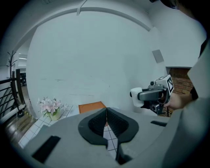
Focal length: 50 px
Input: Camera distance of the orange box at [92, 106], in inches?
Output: 17.6 inches.
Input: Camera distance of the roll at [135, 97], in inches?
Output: 5.7 inches.
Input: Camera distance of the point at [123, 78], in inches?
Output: 21.7 inches.
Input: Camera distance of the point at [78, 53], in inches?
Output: 16.8 inches.
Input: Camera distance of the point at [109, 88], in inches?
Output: 21.4 inches.
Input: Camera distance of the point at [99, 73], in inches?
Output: 19.6 inches.
